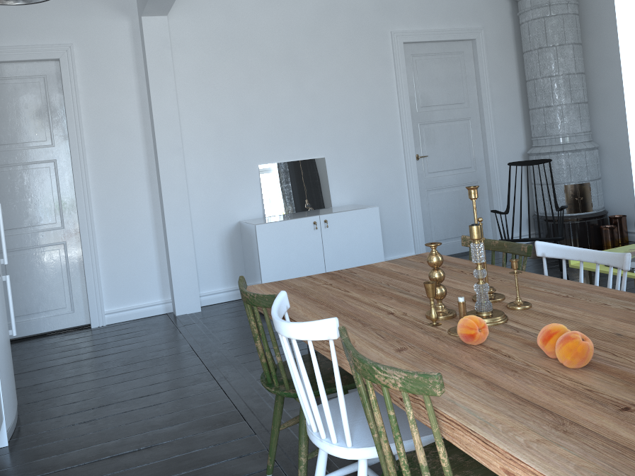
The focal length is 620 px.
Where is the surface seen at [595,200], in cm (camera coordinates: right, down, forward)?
(293, -40, 664)

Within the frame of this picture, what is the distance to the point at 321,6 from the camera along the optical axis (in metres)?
6.04

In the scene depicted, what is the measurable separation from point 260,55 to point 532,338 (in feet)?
15.3

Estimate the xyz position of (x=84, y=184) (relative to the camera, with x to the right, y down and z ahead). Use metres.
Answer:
(-2.02, -0.46, 5.35)

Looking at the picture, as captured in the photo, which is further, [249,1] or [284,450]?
[249,1]

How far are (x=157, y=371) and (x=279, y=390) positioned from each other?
2017 mm

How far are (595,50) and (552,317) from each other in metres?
5.61

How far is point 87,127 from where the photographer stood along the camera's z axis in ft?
17.5

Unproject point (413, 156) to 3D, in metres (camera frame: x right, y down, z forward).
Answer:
(1.02, -0.86, 6.54)

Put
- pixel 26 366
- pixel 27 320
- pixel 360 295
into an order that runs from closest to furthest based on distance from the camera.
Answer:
pixel 360 295
pixel 26 366
pixel 27 320

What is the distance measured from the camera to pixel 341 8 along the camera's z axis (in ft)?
20.1

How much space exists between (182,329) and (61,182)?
65.7 inches

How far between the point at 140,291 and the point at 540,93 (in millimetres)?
4571

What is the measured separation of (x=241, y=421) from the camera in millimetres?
3258

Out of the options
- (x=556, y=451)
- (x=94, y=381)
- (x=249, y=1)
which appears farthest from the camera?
(x=249, y=1)

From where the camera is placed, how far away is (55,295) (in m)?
5.43

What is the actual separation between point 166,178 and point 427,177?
2.84m

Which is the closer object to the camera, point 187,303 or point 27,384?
point 27,384

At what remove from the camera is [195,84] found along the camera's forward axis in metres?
5.65

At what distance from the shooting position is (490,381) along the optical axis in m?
1.54

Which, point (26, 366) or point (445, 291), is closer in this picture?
point (445, 291)

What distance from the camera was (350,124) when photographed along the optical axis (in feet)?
20.6

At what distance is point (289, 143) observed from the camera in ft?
19.8
